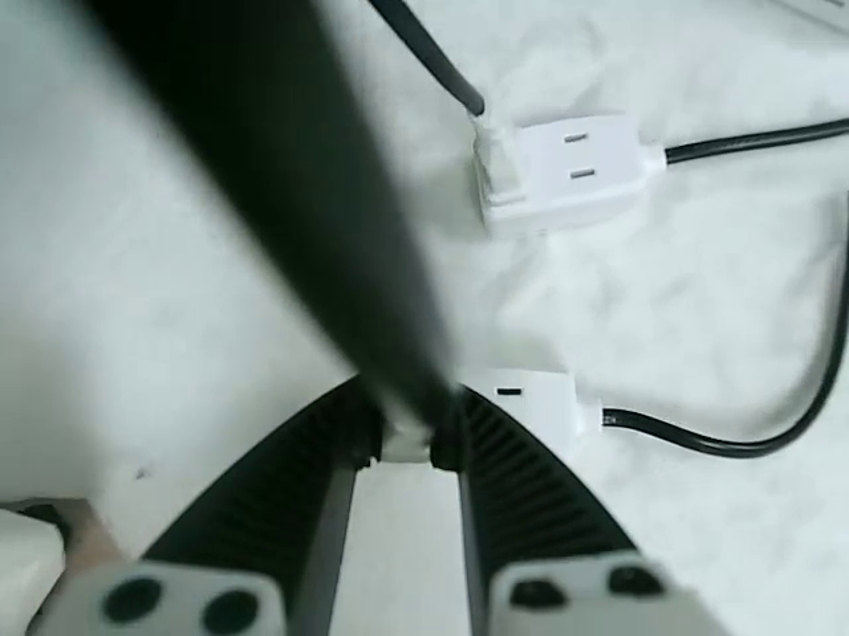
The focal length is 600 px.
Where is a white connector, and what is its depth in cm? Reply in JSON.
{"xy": [564, 172], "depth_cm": 19.9}
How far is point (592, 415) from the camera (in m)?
0.18
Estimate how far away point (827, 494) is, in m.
0.17
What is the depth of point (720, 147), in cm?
19.2
